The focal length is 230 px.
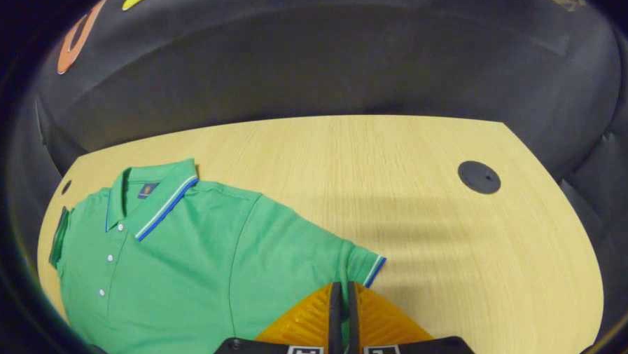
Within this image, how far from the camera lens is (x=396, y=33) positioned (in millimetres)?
222

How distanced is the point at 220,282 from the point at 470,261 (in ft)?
0.648

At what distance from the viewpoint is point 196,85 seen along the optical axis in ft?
0.975

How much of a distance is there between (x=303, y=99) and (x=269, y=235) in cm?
23.3

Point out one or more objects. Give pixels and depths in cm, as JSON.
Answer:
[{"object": "wooden table", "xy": [453, 245], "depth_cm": 14.4}]

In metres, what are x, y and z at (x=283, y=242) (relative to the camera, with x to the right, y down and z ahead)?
(-0.026, 0.060, 0.177)

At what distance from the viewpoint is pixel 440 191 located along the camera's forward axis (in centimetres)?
19.1

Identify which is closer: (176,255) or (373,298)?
(373,298)

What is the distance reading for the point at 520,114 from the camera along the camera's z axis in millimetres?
266

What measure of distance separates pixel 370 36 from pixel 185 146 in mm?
323

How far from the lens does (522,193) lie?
168mm

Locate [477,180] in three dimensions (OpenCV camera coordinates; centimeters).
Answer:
(17.4, 0.2, 19.6)

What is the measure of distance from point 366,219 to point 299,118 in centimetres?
21.9

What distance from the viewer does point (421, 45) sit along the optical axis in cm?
22.9

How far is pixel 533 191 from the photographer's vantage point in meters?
0.168

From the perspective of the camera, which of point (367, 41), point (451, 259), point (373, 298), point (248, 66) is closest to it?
point (373, 298)

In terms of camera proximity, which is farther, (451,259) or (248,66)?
(248,66)

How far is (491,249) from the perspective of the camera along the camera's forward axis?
0.132m
